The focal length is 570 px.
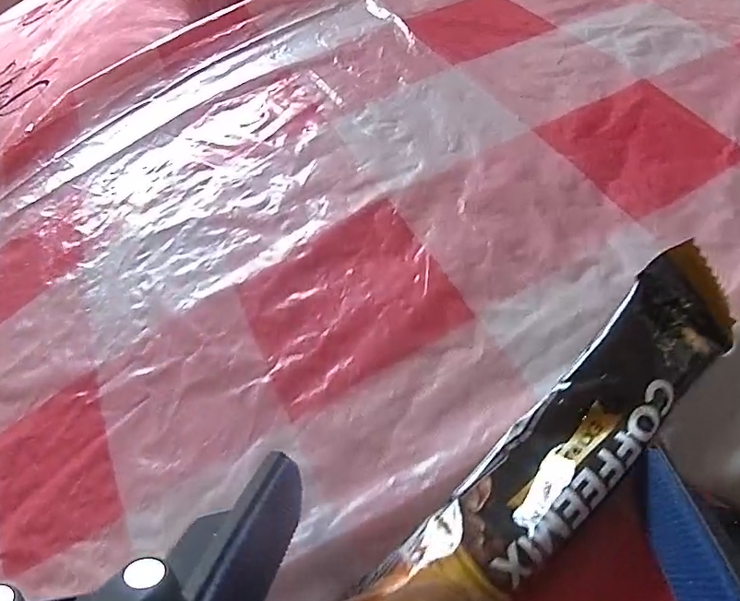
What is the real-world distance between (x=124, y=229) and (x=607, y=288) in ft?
0.59

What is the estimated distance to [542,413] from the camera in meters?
0.11

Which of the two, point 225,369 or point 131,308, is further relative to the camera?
point 131,308

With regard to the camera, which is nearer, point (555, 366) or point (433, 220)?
point (555, 366)

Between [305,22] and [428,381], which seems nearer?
[428,381]

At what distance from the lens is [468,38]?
23.1 centimetres

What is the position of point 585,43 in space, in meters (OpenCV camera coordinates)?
(0.088, -0.111, 0.212)

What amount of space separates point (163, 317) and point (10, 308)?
0.09 m

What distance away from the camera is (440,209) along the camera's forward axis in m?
0.17

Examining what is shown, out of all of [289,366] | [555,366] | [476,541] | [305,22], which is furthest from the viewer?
[305,22]

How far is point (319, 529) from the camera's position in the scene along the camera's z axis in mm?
125

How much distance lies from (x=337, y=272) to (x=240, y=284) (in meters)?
0.03

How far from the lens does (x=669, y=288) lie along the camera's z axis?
10.3cm

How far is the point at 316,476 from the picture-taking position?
0.437ft

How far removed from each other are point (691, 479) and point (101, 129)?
0.979ft

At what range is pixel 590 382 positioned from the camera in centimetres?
10.6

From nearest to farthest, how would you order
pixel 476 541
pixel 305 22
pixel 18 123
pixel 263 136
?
pixel 476 541 < pixel 263 136 < pixel 305 22 < pixel 18 123

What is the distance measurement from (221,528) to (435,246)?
0.343 ft

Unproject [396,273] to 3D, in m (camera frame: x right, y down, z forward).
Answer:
(0.008, -0.008, 0.163)

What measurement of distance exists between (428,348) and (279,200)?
0.08m

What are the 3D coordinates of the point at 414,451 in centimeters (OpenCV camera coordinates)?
(1.0, 3.6, 13.1)

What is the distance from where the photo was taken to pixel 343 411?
14.2 centimetres

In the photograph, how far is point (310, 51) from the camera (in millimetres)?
255
